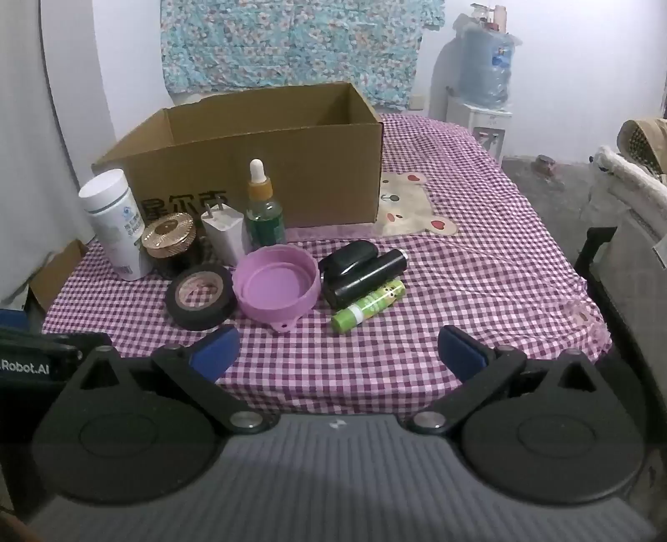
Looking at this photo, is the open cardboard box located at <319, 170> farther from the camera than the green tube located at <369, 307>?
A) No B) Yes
B
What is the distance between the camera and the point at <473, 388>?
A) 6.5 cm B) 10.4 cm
A
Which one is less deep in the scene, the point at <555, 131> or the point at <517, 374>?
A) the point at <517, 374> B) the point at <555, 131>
A
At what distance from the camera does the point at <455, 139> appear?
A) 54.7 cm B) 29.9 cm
A
